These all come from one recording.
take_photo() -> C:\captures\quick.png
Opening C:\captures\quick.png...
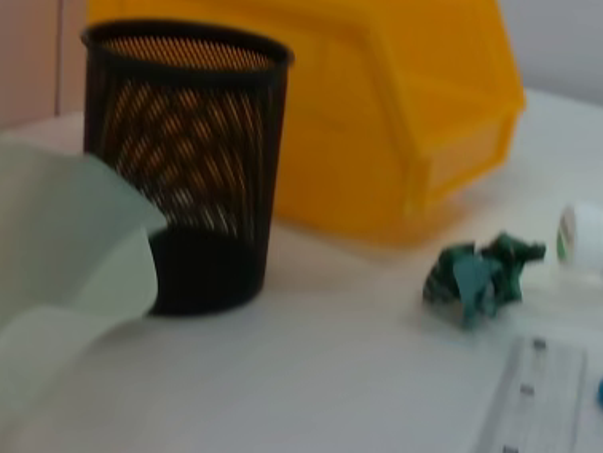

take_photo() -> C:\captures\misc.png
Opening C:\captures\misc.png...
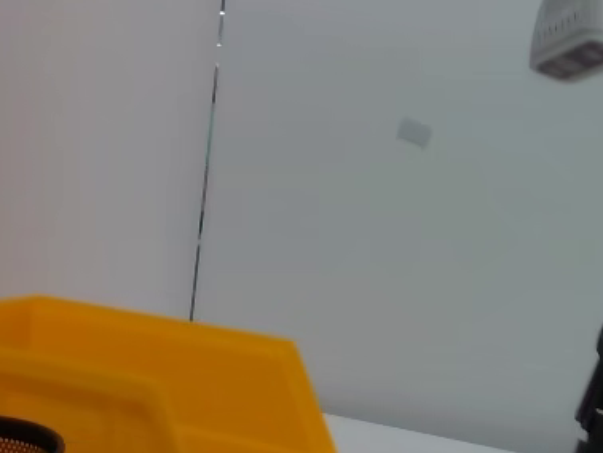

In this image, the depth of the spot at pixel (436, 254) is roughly 85.6 cm.
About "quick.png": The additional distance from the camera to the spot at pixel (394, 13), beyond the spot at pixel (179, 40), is 13.6 cm.
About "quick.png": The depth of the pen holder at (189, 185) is 37.7 cm.
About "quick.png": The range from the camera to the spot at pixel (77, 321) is 29.9 cm.
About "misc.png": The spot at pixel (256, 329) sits 90.5 cm from the camera.
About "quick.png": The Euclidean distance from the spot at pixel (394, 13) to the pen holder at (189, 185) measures 23.8 cm.
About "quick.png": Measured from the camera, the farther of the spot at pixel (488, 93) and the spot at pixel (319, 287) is the spot at pixel (488, 93).
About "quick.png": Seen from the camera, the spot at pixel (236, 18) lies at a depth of 47.4 cm.
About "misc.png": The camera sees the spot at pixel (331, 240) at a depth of 88.3 cm.
